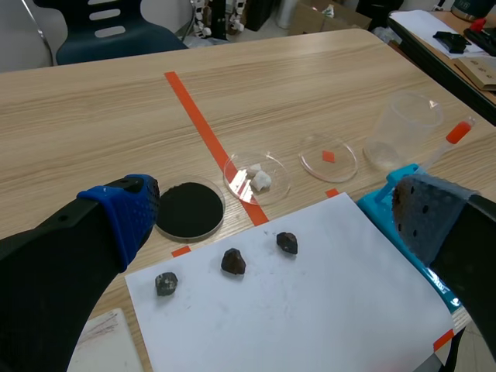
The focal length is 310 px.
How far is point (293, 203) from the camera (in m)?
0.400
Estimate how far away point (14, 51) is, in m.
0.875
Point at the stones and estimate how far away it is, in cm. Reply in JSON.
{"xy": [233, 263], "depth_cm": 32.0}
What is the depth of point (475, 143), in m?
0.552
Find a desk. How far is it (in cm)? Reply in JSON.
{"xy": [94, 116], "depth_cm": 43.5}
